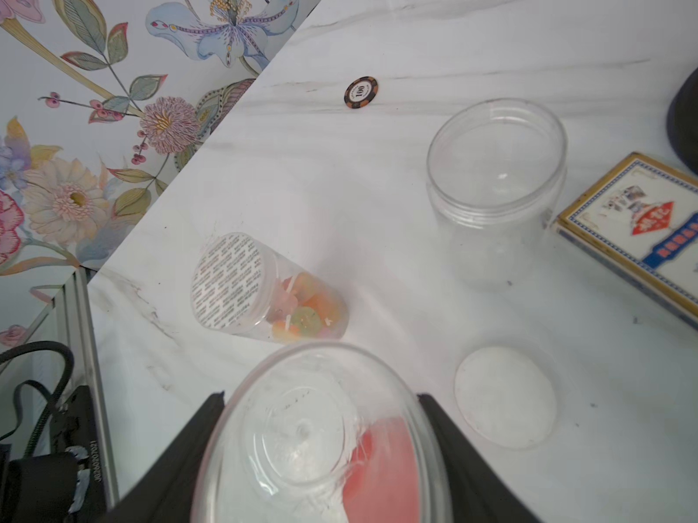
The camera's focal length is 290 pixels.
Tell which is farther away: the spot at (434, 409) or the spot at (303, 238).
The spot at (303, 238).

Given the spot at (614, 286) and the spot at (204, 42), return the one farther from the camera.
The spot at (204, 42).

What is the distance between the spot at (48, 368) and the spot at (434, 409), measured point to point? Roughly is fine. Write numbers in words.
Fifty-nine centimetres.

